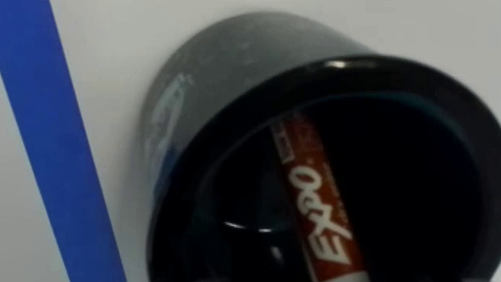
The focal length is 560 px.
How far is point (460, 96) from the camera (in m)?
0.139
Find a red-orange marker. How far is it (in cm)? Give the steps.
Pixel: (318, 207)
Endpoints: (309, 266), (359, 247)
Apparent span = sqrt((359 - 309)**2 + (266 - 247)**2) = 53 px
Real span ~ 1.6 cm
Distance from the camera = focal length * real span / apparent span = 560 * 1.6 / 53 = 16.9 cm
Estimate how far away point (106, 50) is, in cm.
20.6
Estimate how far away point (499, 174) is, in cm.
15.3
